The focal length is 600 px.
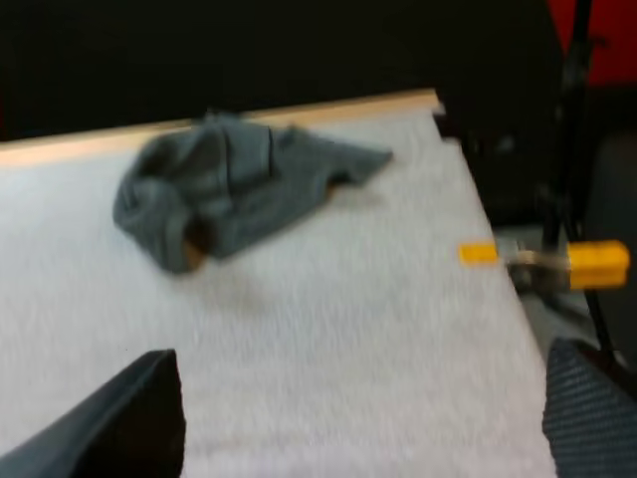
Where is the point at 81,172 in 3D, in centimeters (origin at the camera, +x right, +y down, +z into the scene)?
(-31.0, -9.6, 77.3)

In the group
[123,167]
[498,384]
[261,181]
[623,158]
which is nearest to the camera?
[498,384]

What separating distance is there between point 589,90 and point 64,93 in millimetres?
996

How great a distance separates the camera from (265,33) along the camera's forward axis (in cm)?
112.7

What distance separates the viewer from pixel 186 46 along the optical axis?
114.5 cm

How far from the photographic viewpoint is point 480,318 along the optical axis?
508 millimetres

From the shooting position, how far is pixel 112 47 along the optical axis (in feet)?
3.79

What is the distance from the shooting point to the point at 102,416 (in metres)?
0.08

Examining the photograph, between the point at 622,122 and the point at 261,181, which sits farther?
the point at 622,122

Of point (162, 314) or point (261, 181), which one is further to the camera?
point (261, 181)

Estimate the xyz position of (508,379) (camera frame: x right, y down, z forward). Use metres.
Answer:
(0.137, 0.099, 0.458)

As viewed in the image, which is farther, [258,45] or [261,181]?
[258,45]

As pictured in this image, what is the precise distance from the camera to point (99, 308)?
57.3 cm

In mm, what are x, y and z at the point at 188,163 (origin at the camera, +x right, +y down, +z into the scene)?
(-152, -94, 672)

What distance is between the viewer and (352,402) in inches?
18.07

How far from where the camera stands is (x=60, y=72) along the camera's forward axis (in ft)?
3.90

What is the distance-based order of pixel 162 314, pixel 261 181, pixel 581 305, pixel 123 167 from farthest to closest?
pixel 581 305
pixel 123 167
pixel 261 181
pixel 162 314

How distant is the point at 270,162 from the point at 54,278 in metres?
0.26

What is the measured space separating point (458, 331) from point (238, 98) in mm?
825

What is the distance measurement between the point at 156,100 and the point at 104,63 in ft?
0.38

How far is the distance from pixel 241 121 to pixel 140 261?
23.0 centimetres

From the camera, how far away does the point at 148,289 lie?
0.58 m

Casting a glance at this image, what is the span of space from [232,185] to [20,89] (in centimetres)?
76.1
